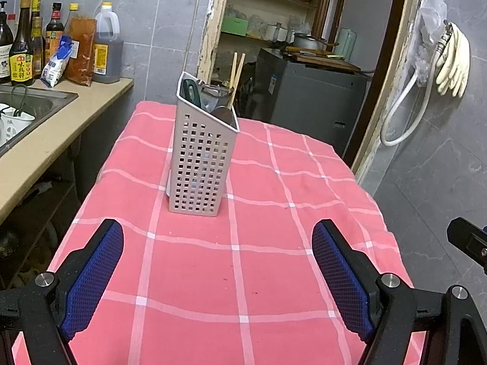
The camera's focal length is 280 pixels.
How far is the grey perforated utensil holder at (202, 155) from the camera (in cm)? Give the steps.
True size ≈ 7.2 cm
Edges: (172, 141), (234, 148)
Size in pixels = √((234 − 172)² + (148 − 141)²) = 62 px
Distance from the camera = focal length × true size ÷ size in pixels = 280 × 7.2 ÷ 62 = 32.5 cm
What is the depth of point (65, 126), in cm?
50.3
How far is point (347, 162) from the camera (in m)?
1.13
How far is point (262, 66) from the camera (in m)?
1.55
